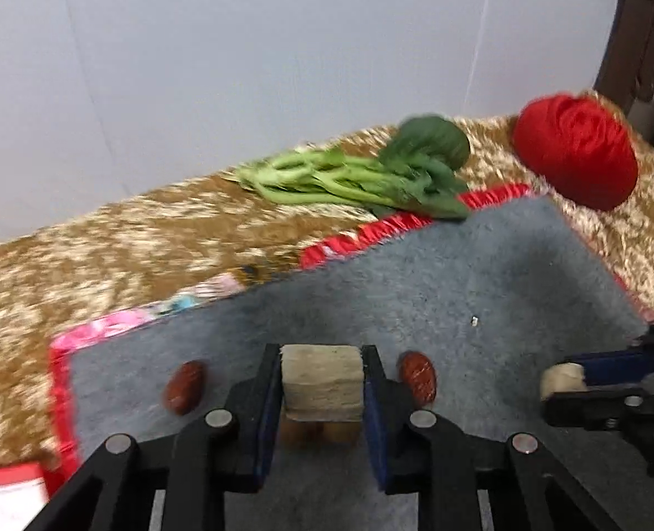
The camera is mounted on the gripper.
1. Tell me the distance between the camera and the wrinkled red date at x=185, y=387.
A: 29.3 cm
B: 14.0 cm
B
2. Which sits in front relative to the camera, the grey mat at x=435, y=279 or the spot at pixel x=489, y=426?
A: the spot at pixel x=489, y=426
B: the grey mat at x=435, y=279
A
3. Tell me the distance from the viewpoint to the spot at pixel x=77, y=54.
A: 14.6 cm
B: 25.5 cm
A
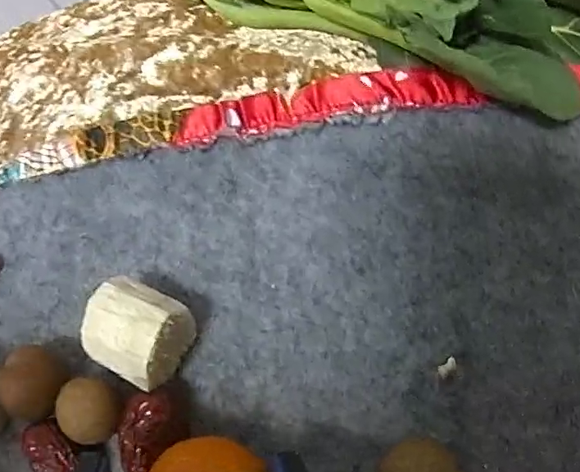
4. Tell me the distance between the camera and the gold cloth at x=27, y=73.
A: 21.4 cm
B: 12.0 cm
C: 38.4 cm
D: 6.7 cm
A
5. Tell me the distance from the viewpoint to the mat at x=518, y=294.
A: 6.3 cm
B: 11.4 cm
B
